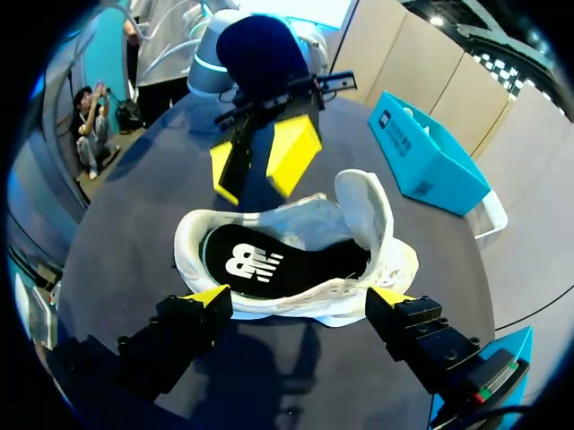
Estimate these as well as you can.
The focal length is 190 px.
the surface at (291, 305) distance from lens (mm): 124
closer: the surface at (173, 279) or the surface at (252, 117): surface at (252, 117)
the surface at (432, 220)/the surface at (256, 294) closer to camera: surface at (256, 294)
